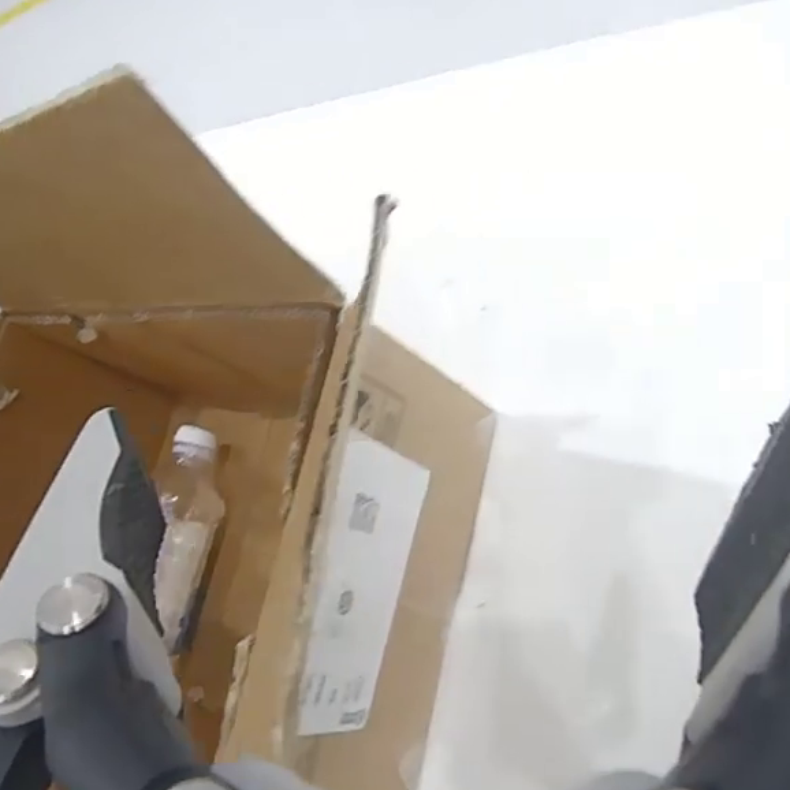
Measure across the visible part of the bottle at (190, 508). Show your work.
Physical size ~ 14.7 cm
Edges: (189, 636), (192, 426)
Size in pixels = sqrt((192 - 189)**2 + (636 - 426)**2) = 210 px
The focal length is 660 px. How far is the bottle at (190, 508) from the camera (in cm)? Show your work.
Depth = focal length * physical size / size in pixels = 660 * 14.7 / 210 = 46.2 cm
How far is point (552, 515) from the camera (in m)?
0.377
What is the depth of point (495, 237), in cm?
46.0
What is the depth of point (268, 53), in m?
1.802
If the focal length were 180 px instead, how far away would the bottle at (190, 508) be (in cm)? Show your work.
Depth = focal length * physical size / size in pixels = 180 * 14.7 / 210 = 12.6 cm
